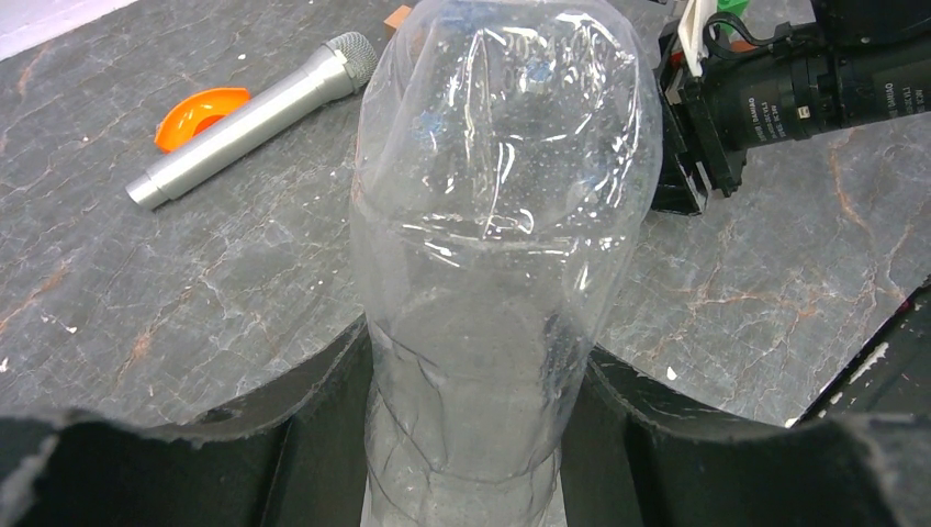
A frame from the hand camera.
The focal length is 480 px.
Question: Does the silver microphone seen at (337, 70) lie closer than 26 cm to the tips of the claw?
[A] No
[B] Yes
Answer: [A] No

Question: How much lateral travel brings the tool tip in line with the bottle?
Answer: right: 1.0 cm

